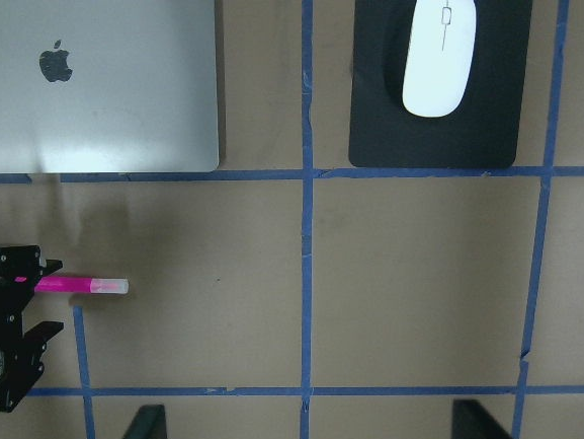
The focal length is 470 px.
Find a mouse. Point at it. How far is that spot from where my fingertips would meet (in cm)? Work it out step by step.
Where the fingertips would meet: at (305, 413), depth ≈ 16.0 cm
Mouse: at (443, 25), depth ≈ 42.2 cm
Forward = object depth − fingertip depth = 42.2 − 16.0 = 26.2 cm
Right of the fingertips ≈ 14.3 cm
Down from the fingertips ≈ -25.3 cm
Total distance = √(forward² + right² + down²) = √(26.2² + 14.3² + (-25.3)²) = 39.1 cm
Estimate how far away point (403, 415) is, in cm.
53.5
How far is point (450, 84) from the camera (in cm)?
43.6
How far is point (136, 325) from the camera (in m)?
0.52
